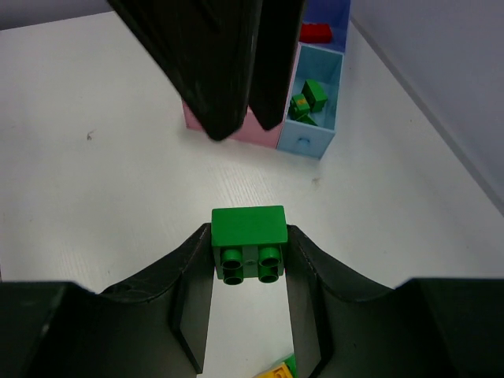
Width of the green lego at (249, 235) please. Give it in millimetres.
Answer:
Around 29 mm, I'd say.
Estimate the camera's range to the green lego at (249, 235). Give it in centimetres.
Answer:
It's roughly 12.7 cm from the lens.
